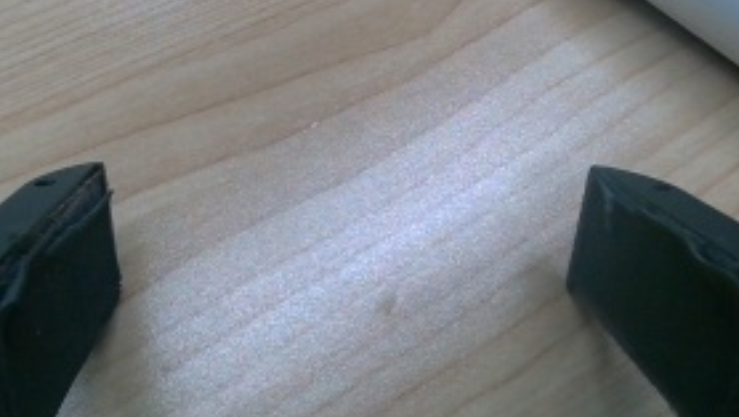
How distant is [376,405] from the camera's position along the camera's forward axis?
96mm

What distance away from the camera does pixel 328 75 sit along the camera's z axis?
12.2cm

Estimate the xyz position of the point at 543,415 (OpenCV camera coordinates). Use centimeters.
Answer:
(2.8, 3.4, 9.9)

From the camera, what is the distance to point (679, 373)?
0.08 meters

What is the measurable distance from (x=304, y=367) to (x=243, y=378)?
0.034 ft

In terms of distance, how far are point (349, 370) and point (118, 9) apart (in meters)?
0.09

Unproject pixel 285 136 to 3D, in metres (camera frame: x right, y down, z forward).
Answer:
(-0.017, -0.014, 0.115)

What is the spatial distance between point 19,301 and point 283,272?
0.05 meters

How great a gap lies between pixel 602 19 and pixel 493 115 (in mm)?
39

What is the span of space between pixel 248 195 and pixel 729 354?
77 mm

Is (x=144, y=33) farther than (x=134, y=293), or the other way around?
(x=144, y=33)

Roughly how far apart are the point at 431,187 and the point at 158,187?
0.05m

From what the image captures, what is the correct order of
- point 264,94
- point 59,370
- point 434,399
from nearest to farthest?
point 59,370
point 434,399
point 264,94

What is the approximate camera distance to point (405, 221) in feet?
0.36

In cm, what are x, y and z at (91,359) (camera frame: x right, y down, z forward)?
(-4.7, 2.6, 9.4)

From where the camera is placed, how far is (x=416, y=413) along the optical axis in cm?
9.6

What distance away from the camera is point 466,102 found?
0.404 ft

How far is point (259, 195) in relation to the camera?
10.9cm

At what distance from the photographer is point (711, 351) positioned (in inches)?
2.90

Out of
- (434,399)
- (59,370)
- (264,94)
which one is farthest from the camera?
(264,94)

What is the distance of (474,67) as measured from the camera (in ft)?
0.42

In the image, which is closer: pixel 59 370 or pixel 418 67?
pixel 59 370
